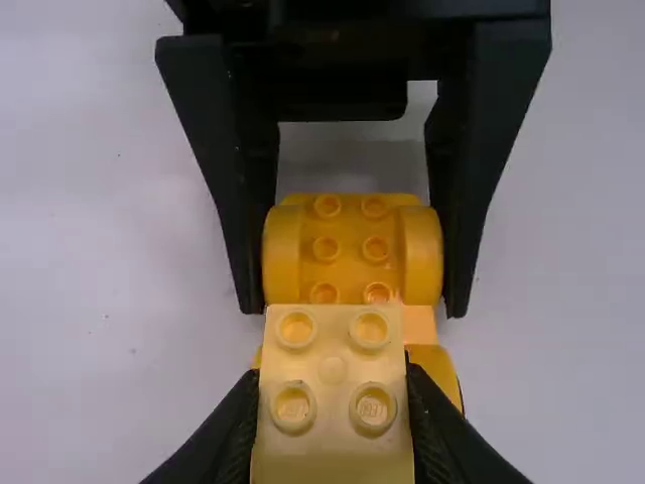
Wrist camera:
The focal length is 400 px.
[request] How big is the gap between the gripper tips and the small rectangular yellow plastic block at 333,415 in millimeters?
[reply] 13
